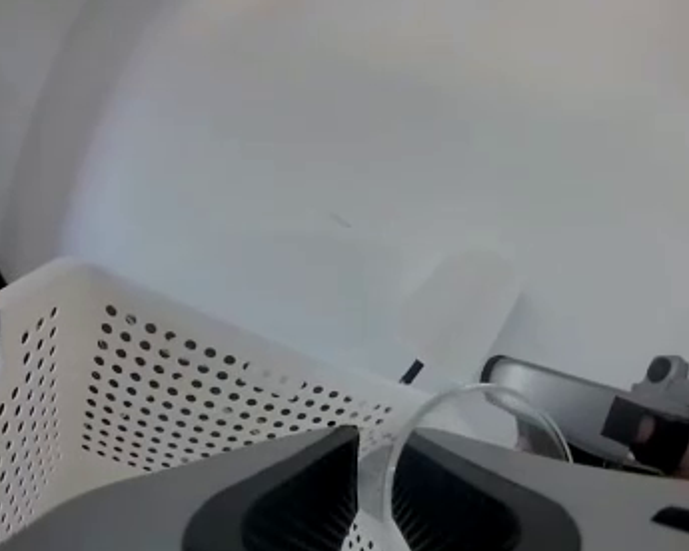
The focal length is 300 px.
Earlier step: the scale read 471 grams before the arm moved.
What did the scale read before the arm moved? The scale read 471 grams.
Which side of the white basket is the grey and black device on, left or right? The grey and black device is to the right of the white basket.
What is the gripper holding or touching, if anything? The gripper appears to be holding a clear object with a rounded rim between its fingers.
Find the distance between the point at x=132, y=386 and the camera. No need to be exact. Somewhere near 0.21 metres.
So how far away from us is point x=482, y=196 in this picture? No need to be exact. Maybe 0.50 metres.
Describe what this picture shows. A wrist or gripper camera looks down at a pale white surface, with a white basket full of round holes at the lower left, dark gripper fingers at the bottom around a clear curved rim, and a grey and black device at the right.
